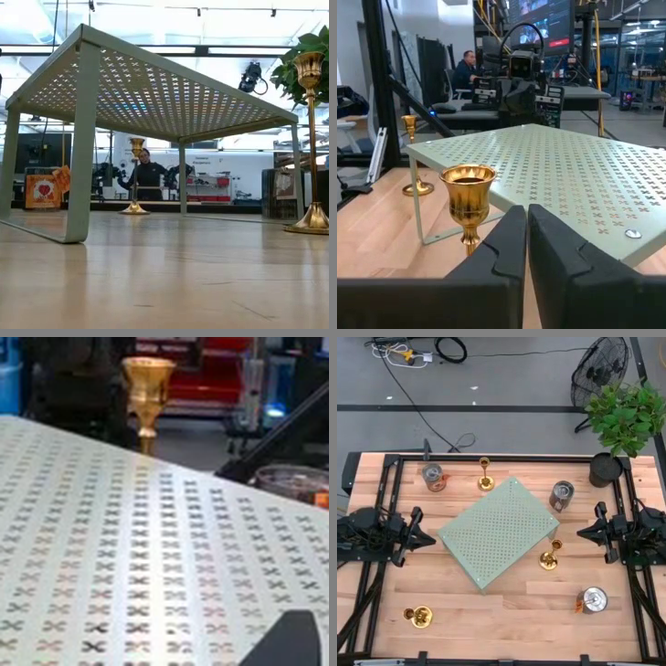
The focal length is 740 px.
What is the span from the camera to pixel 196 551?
0.260 metres

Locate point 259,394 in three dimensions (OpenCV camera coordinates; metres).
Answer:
(0.596, -0.654, 4.504)

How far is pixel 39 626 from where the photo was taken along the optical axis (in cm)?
19.7

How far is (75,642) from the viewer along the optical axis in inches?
7.49

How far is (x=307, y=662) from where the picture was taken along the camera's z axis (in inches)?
3.31

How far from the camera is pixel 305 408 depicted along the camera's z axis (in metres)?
0.762

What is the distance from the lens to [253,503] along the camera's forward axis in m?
0.317

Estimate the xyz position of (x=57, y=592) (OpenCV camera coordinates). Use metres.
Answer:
(-0.030, 0.026, 0.217)

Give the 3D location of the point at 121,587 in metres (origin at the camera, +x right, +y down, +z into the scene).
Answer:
(-0.012, 0.026, 0.224)

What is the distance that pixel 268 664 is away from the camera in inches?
3.29

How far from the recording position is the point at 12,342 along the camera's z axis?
24.12 inches

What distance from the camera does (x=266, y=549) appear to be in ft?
0.874
